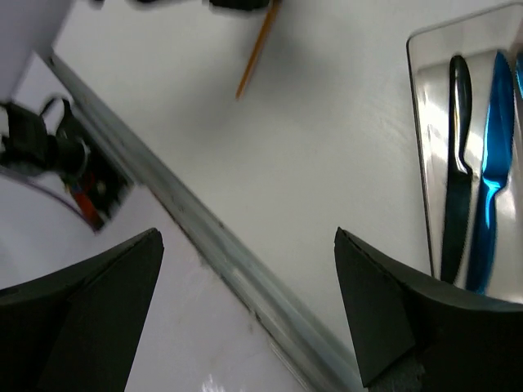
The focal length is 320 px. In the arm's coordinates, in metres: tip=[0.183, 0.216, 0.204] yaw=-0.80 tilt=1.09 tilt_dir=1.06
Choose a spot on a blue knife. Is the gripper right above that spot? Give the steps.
Blue knife: pixel (496, 163)
Going straight down, the gripper lands at: (349, 240)
Error right in the image ≈ 0.125 m
Error up in the image ≈ 0.064 m
Image right, in the arm's axes = (cos(yaw), sin(yaw)) = (cos(-0.80), sin(-0.80)) = (0.697, -0.717)
Image up, in the arm's axes = (-sin(yaw), cos(yaw)) = (0.717, 0.697)
Move = error right × image right + error up × image up = 0.125 × (0.697, -0.717) + 0.064 × (0.717, 0.697) = (0.133, -0.045) m
Target = tip + move = (0.183, 0.216) + (0.133, -0.045) = (0.316, 0.171) m
Distance to move = √(0.133² + (-0.045)²) = 0.140 m
Lined up (within 0.02 m)? 0.140 ≥ 0.02, so no
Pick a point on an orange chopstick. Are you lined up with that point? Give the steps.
Orange chopstick: pixel (253, 61)
Going straight down, the gripper lands at: (349, 240)
Error right in the image ≈ -0.109 m
Error up in the image ≈ 0.218 m
Image right, in the arm's axes = (cos(yaw), sin(yaw)) = (cos(-0.80), sin(-0.80)) = (0.697, -0.717)
Image up, in the arm's axes = (-sin(yaw), cos(yaw)) = (0.717, 0.697)
Move = error right × image right + error up × image up = -0.109 × (0.697, -0.717) + 0.218 × (0.717, 0.697) = (0.080, 0.230) m
Target = tip + move = (0.183, 0.216) + (0.080, 0.230) = (0.263, 0.446) m
Distance to move = √(0.080² + 0.230²) = 0.244 m
Lined up (within 0.02 m)? 0.244 ≥ 0.02, so no
